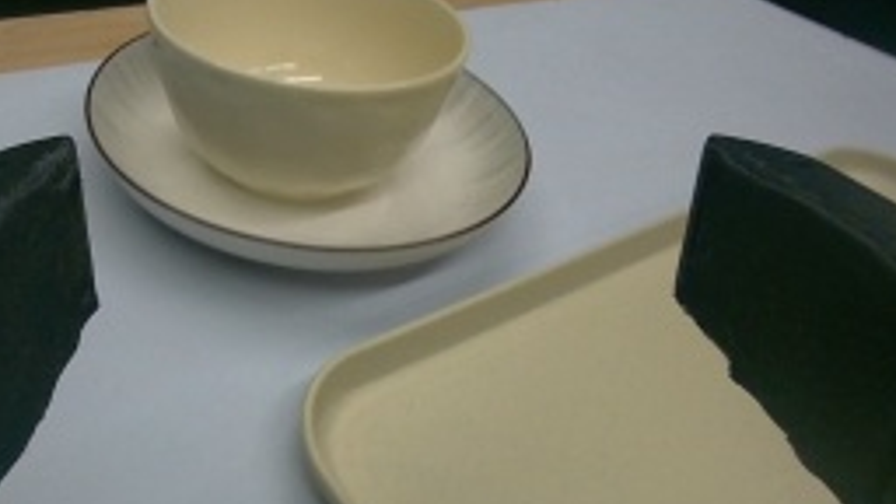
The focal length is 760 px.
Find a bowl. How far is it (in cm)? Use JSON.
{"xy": [306, 47], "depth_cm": 34.6}
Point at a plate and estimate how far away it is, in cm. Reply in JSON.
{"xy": [575, 495], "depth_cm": 22.0}
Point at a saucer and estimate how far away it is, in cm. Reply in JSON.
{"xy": [390, 211], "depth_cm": 31.3}
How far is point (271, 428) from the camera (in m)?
0.224
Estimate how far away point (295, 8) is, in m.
0.338
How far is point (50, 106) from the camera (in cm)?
34.6
